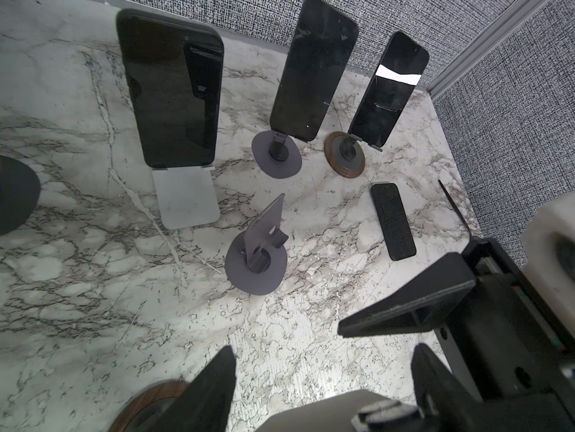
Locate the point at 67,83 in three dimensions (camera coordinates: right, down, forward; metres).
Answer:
(-0.257, -0.146, 0.330)

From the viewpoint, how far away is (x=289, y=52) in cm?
29.2

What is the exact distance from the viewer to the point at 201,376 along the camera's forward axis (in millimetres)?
78

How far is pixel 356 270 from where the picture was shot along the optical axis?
1.298 ft

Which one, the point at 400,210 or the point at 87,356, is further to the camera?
the point at 400,210

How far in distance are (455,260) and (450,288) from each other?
0.053ft

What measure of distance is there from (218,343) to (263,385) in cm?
7.4

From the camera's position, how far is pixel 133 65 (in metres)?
0.207

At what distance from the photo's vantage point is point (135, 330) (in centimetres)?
27.4

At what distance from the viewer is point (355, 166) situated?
1.501 feet

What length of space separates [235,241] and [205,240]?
0.037 meters

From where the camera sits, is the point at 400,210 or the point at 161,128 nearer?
the point at 161,128

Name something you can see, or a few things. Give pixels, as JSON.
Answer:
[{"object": "grey stand", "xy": [258, 247]}]

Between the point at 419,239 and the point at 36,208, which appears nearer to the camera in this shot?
the point at 36,208

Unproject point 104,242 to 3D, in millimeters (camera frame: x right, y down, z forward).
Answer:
(-195, 27, 291)

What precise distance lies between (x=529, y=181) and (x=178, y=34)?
2.518 feet

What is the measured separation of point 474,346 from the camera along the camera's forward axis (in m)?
0.127

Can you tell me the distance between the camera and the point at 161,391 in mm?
260
